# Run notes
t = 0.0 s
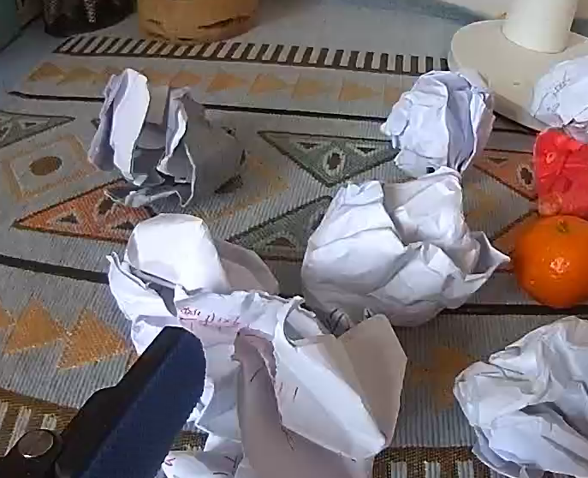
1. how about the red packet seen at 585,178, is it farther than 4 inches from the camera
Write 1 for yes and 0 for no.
1
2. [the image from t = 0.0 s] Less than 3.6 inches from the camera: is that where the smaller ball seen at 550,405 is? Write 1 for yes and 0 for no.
0
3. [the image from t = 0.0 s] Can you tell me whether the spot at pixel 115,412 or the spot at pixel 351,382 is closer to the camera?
That would be the spot at pixel 115,412.
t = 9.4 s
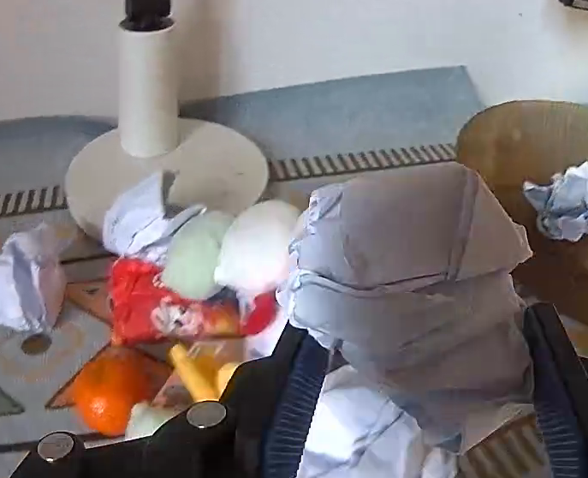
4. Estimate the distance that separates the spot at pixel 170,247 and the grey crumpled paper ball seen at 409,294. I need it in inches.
I'd say 7.5 inches.
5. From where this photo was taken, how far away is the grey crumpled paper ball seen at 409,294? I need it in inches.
I'd estimate 3.7 inches.
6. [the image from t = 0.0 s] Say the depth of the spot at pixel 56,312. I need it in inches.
Its depth is about 7.6 inches.
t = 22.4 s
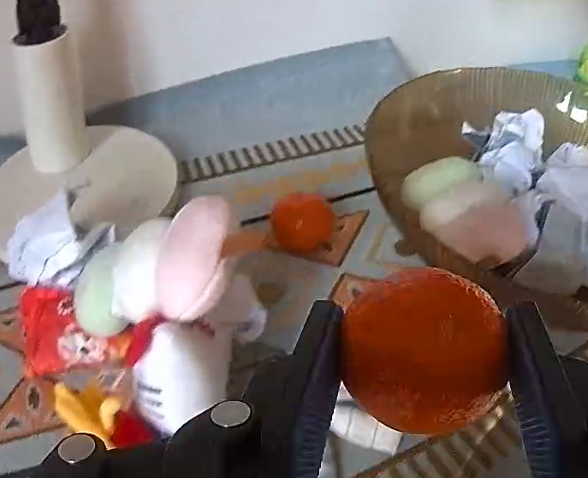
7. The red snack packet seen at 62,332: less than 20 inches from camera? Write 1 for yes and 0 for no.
1
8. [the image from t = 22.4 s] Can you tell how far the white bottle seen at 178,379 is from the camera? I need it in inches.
Estimated at 7.6 inches.
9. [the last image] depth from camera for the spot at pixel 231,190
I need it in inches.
Estimated at 15.3 inches.
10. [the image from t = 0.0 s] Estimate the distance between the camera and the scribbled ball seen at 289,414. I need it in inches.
I'd say 4.6 inches.
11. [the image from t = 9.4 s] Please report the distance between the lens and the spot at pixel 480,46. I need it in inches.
That's 20.3 inches.
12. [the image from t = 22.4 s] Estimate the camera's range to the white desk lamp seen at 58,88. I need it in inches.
About 13.2 inches.
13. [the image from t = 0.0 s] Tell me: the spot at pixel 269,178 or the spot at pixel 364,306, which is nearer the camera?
The spot at pixel 364,306 sits closer.
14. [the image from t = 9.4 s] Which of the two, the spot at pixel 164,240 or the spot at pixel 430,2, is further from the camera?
The spot at pixel 430,2 lies farther out.
